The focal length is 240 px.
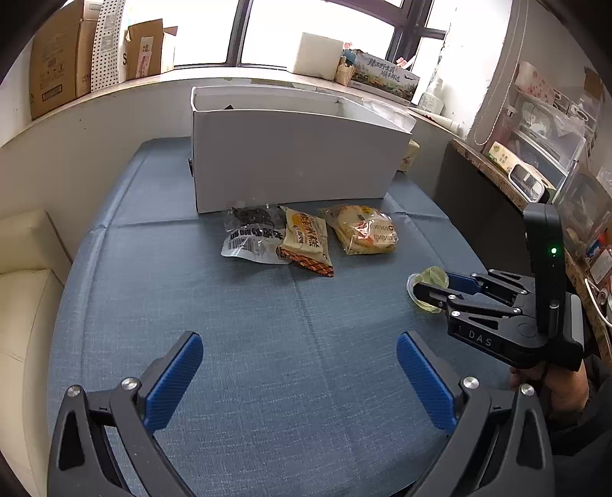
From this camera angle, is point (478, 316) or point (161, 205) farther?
point (161, 205)

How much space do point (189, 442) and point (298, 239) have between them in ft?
0.645

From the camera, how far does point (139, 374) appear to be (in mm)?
130

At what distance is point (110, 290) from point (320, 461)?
0.734 feet

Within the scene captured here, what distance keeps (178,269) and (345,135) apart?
232mm

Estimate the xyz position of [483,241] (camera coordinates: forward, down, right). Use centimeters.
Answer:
(98.2, -12.4, 97.1)

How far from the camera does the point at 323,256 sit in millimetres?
232

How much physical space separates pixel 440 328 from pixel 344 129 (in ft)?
0.807

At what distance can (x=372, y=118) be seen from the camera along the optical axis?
33.4cm

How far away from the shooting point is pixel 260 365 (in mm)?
160

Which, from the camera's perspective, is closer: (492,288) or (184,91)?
(492,288)

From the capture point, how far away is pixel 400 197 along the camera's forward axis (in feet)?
1.248

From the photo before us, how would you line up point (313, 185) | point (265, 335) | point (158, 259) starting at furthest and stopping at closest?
point (313, 185)
point (158, 259)
point (265, 335)

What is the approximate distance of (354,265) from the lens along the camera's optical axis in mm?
247

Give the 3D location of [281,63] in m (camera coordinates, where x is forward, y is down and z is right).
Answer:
(0.729, -0.863, -0.089)

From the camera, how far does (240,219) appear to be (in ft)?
0.792

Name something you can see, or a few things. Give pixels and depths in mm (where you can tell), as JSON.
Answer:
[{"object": "orange-edged pack", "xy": [306, 241], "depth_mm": 227}, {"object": "white box", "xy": [295, 161], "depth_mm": 247}, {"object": "cream sofa", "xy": [23, 306]}, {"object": "round pastry pack", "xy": [363, 233], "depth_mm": 255}, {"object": "dark pack", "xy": [251, 237], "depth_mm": 219}]

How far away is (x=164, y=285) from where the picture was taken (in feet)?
0.600
